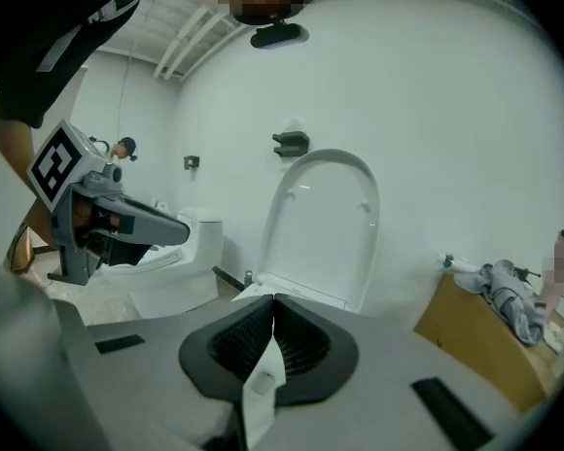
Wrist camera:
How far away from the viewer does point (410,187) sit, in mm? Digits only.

452

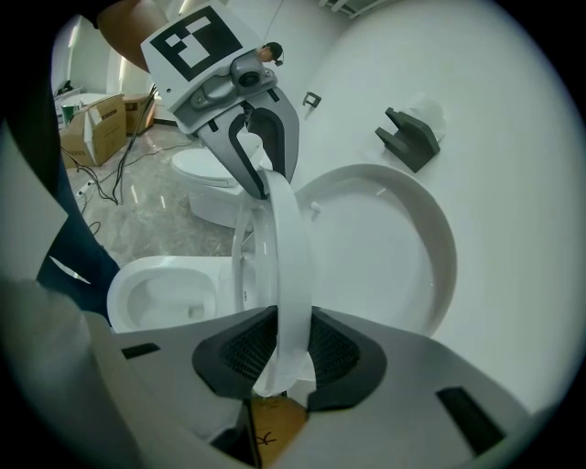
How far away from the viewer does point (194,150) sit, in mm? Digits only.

699

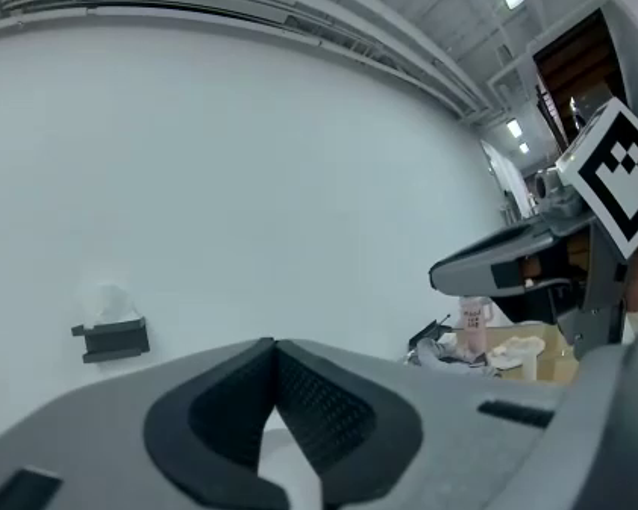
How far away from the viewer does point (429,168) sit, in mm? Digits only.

1604

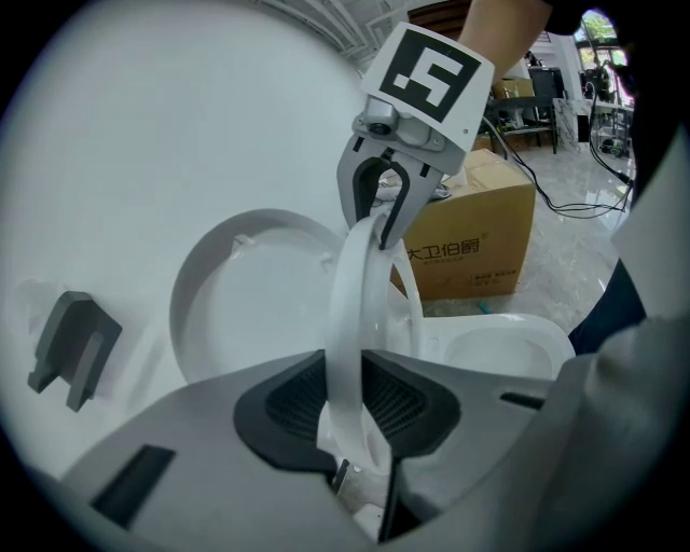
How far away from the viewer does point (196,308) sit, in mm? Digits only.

144

